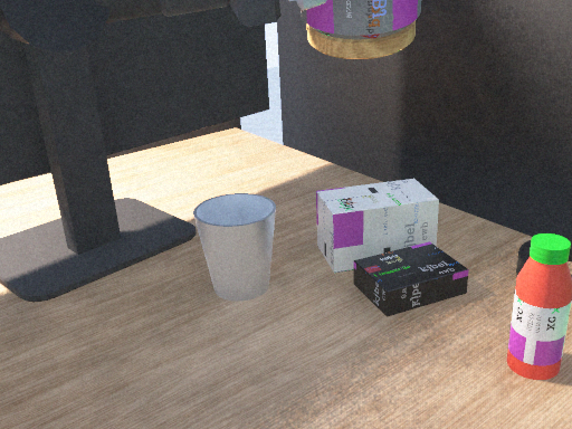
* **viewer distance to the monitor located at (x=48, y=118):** 0.700 m
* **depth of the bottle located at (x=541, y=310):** 0.502 m
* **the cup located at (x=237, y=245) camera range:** 0.633 m
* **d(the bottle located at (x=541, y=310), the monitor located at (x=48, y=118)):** 0.523 m
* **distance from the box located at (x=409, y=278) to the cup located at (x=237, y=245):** 0.173 m
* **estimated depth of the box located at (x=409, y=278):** 0.635 m
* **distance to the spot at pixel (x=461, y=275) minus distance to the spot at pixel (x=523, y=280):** 0.137 m
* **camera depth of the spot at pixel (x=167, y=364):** 0.580 m
